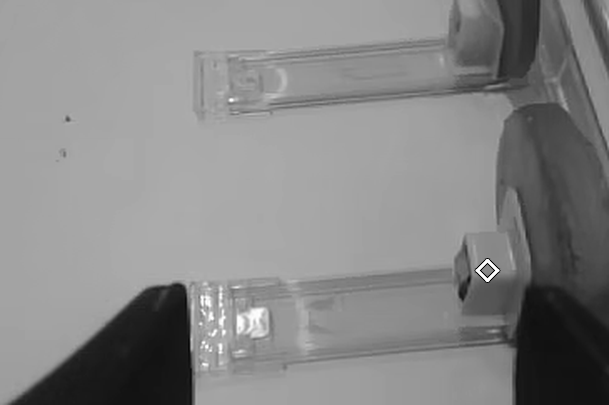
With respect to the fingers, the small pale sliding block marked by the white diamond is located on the right.
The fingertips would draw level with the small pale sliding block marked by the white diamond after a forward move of 15 cm.
